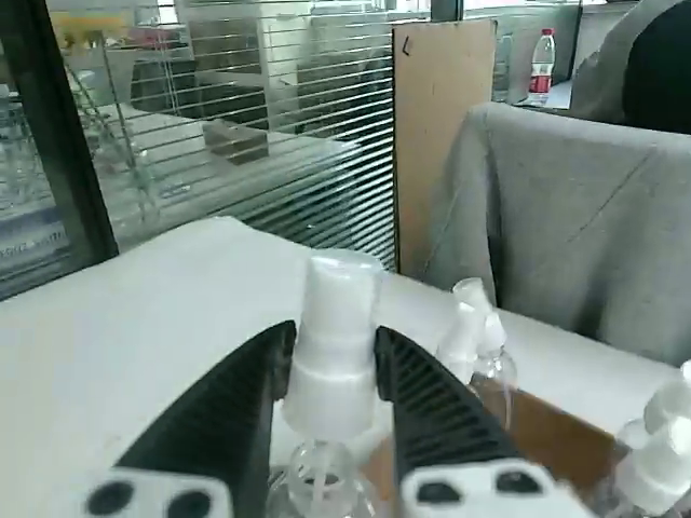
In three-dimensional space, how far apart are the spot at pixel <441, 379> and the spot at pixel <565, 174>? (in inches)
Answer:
Roughly 13.0 inches.
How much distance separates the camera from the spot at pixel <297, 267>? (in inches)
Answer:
Estimated at 23.8 inches.
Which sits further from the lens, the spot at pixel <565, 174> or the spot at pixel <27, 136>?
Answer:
My answer is the spot at pixel <27, 136>.
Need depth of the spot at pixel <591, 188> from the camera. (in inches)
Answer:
Looks like 15.0 inches.
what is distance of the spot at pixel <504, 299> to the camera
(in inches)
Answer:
Approximately 19.7 inches.
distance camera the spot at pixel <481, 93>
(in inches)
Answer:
42.1 inches.
